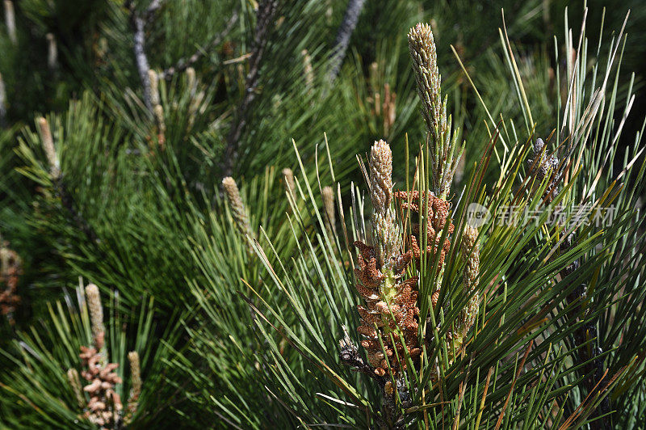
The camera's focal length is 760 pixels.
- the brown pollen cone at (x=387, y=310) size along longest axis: 6.4 cm
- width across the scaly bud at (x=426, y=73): 1.1 cm
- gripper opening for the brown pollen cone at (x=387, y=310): 2.8 cm
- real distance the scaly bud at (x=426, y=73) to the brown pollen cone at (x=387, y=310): 11.6 cm
